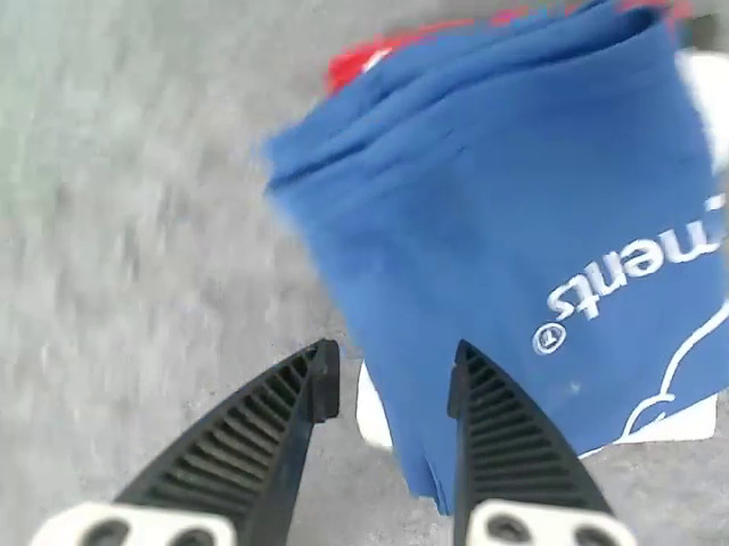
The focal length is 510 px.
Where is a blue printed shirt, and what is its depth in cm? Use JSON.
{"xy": [513, 228], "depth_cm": 17.0}
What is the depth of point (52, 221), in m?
0.24
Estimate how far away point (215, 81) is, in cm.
23.3
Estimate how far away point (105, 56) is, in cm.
22.9
